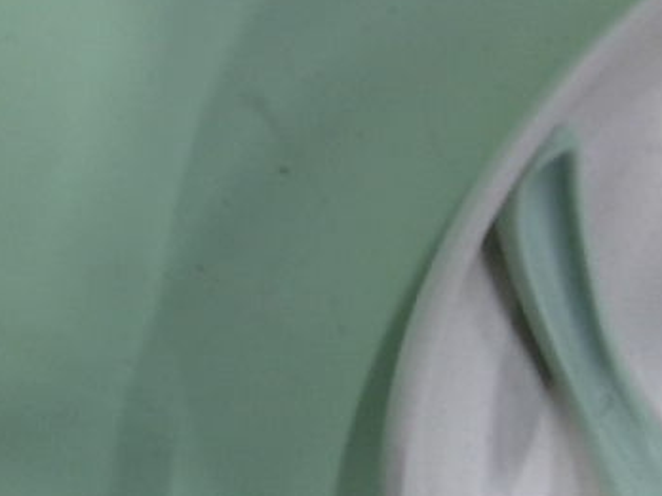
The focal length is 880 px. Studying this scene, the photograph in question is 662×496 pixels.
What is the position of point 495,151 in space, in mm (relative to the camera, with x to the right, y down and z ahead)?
(32, -19, 176)

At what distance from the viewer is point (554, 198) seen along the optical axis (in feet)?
0.57

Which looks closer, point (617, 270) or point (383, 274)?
point (383, 274)

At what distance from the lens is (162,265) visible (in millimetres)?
155

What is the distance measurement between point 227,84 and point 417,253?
50mm

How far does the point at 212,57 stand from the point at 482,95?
0.176ft

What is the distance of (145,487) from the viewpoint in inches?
6.38

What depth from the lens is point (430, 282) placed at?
174 millimetres

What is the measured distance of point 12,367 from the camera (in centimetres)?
14.8

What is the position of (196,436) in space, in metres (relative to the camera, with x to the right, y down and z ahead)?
(-0.025, 0.035, 0.164)

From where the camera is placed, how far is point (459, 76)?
0.557 feet

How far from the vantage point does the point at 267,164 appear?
0.523ft

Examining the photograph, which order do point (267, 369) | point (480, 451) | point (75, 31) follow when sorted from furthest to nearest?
1. point (480, 451)
2. point (267, 369)
3. point (75, 31)

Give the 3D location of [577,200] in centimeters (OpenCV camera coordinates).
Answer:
(4.9, -0.9, 17.6)

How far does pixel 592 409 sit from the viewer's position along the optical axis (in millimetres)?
190

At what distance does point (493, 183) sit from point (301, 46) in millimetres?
45

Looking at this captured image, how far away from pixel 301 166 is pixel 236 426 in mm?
51

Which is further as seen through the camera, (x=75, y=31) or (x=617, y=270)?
(x=617, y=270)

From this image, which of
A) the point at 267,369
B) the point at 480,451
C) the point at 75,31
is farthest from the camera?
the point at 480,451

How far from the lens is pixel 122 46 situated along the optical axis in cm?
14.6

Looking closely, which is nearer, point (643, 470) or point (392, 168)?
point (392, 168)

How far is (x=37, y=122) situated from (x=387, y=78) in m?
0.06

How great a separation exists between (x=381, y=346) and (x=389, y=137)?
41 millimetres
